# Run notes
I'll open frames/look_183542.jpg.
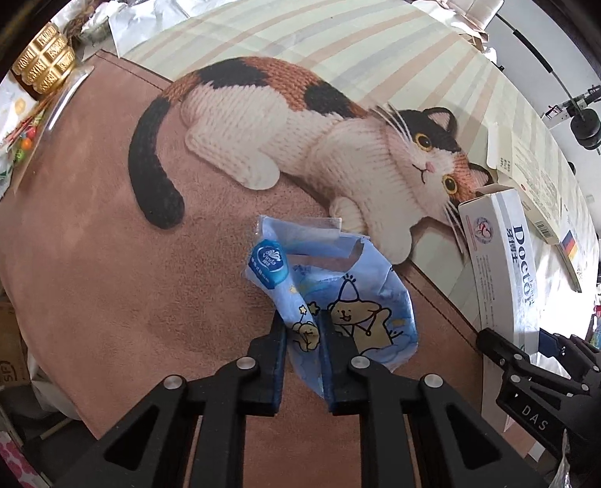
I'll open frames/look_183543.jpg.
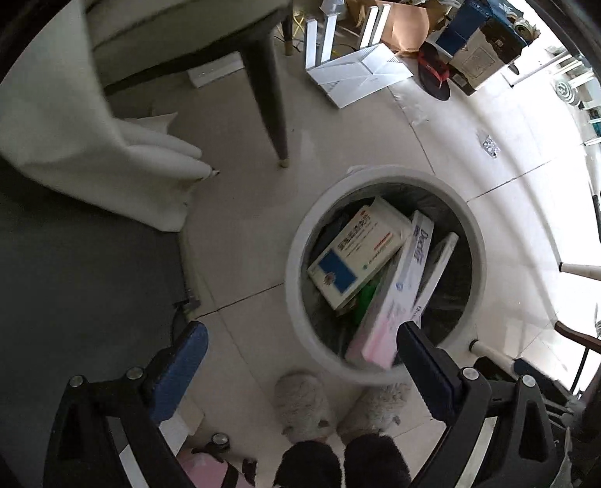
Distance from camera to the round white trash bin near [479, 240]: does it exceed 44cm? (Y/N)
N
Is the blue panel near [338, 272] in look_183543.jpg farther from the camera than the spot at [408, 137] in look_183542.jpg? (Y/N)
Y
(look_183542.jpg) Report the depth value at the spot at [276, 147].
14.8cm
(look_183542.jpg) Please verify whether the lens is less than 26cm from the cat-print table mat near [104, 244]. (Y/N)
Y
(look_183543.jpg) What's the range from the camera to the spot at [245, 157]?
48.8cm
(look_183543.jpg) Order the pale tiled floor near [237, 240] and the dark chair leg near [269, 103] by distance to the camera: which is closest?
The dark chair leg
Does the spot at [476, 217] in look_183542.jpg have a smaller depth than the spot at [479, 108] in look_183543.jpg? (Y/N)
Y
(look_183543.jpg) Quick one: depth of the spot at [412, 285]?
23.7cm
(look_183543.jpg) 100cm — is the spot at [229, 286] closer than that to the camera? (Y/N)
Y
